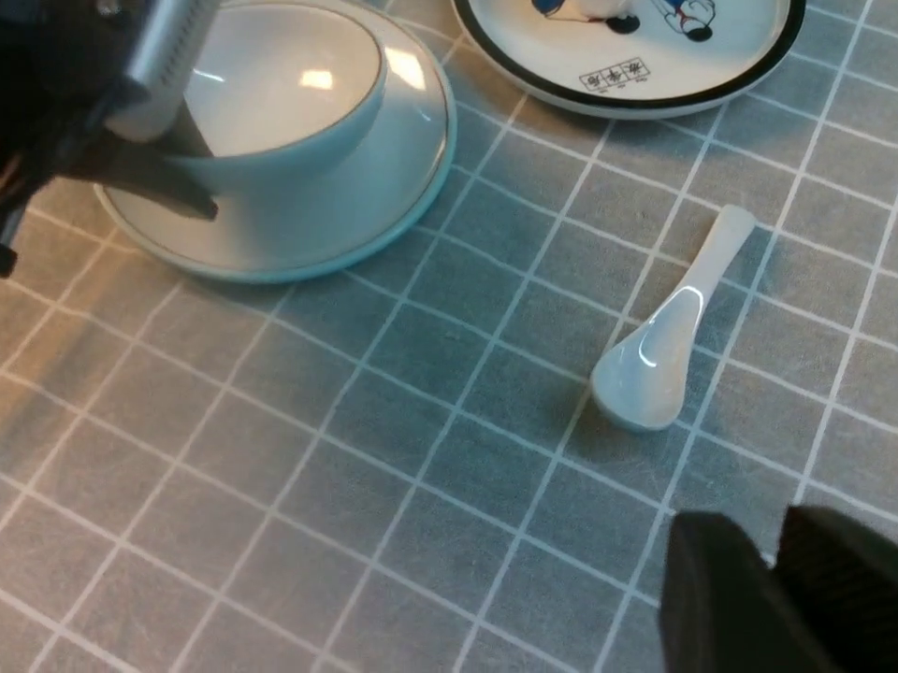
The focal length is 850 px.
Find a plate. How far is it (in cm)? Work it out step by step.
Position in the image: (622, 59)
Endpoints: (489, 59), (781, 59)
Span in pixels = 781 - 489 = 292 px
Real span ~ 14.9 cm
Depth = focal length * real span / span in pixels = 850 * 14.9 / 292 = 43.4 cm
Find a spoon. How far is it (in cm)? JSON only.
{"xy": [639, 375], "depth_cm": 36.0}
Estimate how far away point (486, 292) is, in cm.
40.1
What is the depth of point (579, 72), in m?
0.45
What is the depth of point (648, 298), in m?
0.40
